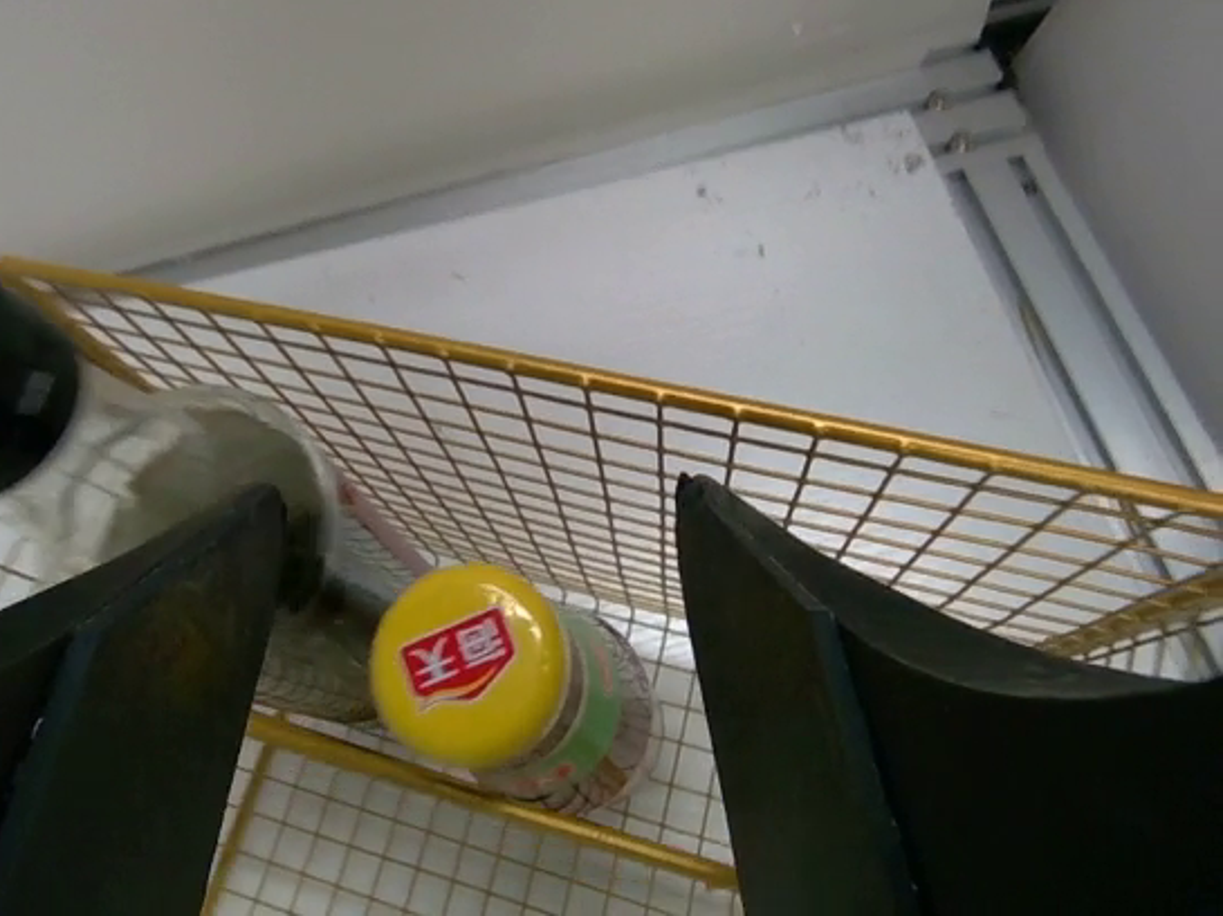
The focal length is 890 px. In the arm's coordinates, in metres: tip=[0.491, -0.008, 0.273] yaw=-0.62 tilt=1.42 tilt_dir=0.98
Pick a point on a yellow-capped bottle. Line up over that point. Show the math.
Yellow-capped bottle: pixel (508, 685)
Going straight down, the gripper lands at: (612, 734)
Error right in the image ≈ 0.003 m
Error up in the image ≈ -0.028 m, after correcting for the viewing angle (in raw pixels, the point is above the landing spot)
Image right, in the arm's axes = (cos(yaw), sin(yaw)) = (cos(-0.62), sin(-0.62)) = (0.814, -0.581)
Image up, in the arm's axes = (-sin(yaw), cos(yaw)) = (0.581, 0.814)
Move = error right × image right + error up × image up = 0.003 × (0.814, -0.581) + (-0.028) × (0.581, 0.814) = (-0.014, -0.025) m
New position = tip + move = (0.491, -0.008) + (-0.014, -0.025) = (0.477, -0.033) m
Length of the move = √((-0.014)² + (-0.025)²) = 0.029 m
Already lined up (within 0.02 m)? 0.029 ≥ 0.02, so no
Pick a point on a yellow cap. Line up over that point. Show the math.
Yellow cap: pixel (467, 656)
Going straight down, the gripper lands at: (612, 734)
Error right in the image ≈ -0.005 m
Error up in the image ≈ -0.023 m, after correcting for the viewing angle (in raw pixels, the point is above the landing spot)
Image right, in the arm's axes = (cos(yaw), sin(yaw)) = (cos(-0.62), sin(-0.62)) = (0.814, -0.581)
Image up, in the arm's axes = (-sin(yaw), cos(yaw)) = (0.581, 0.814)
Move = error right × image right + error up × image up = -0.005 × (0.814, -0.581) + (-0.023) × (0.581, 0.814) = (-0.017, -0.016) m
New position = tip + move = (0.491, -0.008) + (-0.017, -0.016) = (0.474, -0.024) m
Length of the move = √((-0.017)² + (-0.016)²) = 0.023 m
Already lined up (within 0.02 m)? 0.023 ≥ 0.02, so no
